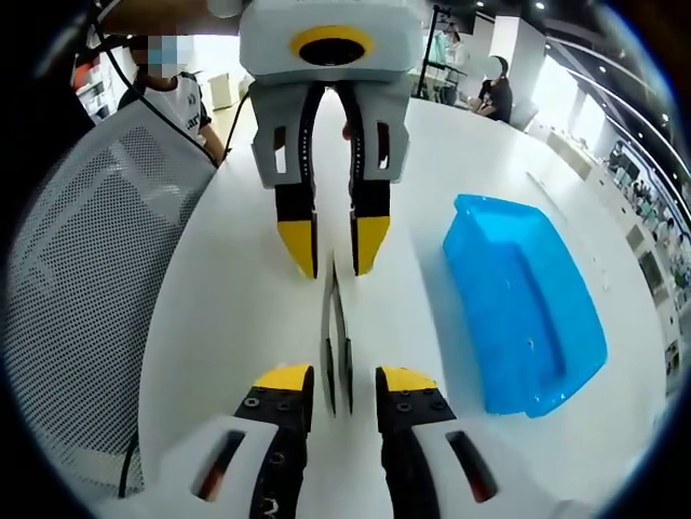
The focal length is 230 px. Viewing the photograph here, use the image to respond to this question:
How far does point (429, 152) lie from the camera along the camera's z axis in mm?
317

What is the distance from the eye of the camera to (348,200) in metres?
0.227

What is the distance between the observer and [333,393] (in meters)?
0.122

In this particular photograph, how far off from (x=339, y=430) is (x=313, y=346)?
2.25 inches

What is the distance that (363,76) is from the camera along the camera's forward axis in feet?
0.278

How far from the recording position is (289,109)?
0.321 feet

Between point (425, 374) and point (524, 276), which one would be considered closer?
point (425, 374)

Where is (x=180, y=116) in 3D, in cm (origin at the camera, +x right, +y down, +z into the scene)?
(-54.8, -48.7, 47.7)

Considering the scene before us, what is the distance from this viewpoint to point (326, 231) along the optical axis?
0.199 metres

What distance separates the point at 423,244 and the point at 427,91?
251.8cm

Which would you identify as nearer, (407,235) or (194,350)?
(194,350)

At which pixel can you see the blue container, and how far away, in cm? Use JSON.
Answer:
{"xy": [524, 308], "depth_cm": 15.9}

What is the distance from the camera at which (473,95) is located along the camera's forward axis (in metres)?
2.317

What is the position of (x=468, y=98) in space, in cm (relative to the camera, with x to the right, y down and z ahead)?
(175.9, -242.1, 233.7)

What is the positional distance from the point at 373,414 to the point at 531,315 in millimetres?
164

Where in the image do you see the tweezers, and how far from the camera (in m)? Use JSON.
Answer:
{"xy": [337, 346], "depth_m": 0.141}

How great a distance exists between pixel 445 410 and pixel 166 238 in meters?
0.275

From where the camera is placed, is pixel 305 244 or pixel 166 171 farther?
pixel 166 171

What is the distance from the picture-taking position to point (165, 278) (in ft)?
0.513
